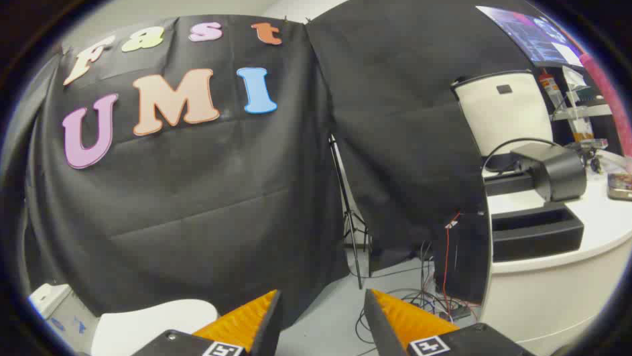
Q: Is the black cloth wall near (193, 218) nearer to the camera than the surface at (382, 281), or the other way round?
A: black cloth wall near (193, 218)
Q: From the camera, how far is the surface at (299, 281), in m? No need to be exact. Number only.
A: 0.79
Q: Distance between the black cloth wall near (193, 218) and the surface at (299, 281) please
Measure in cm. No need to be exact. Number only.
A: 51
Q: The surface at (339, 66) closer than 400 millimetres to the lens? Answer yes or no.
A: no
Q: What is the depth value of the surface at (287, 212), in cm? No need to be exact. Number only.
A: 82
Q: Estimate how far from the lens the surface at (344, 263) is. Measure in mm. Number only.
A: 994
